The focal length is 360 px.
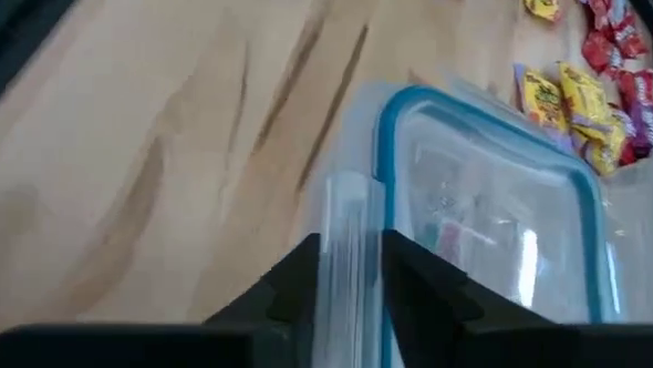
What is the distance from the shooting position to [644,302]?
0.313 m

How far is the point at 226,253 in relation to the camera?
171 mm

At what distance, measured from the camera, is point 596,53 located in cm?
48.5

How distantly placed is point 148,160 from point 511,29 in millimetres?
379

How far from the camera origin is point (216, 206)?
17.3 cm

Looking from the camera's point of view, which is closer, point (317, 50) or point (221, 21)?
point (221, 21)

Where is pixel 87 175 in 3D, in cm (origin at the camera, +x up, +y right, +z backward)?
(0.3, -9.8, -14.6)

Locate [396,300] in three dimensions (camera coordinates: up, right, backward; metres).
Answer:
(-0.030, 0.018, -0.091)

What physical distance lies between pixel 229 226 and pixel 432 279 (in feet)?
0.403

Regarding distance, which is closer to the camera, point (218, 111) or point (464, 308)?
point (464, 308)

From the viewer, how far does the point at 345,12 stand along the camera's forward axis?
24.6 centimetres

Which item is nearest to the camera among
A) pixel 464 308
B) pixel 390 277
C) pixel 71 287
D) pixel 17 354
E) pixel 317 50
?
pixel 17 354

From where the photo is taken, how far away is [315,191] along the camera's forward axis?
0.205 metres

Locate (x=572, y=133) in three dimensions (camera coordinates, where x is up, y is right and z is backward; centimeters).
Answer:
(5.5, 27.0, -39.4)

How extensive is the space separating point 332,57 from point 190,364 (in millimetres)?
222

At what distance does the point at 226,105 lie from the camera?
0.608ft

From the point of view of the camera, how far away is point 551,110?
37.3cm

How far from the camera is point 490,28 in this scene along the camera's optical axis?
1.156 ft

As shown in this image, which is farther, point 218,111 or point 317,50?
point 317,50

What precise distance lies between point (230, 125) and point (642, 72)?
0.651 meters

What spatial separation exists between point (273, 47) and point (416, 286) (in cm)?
17.3

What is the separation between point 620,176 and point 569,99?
0.094 m

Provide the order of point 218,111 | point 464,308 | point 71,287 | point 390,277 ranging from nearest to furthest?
point 464,308 → point 390,277 → point 71,287 → point 218,111
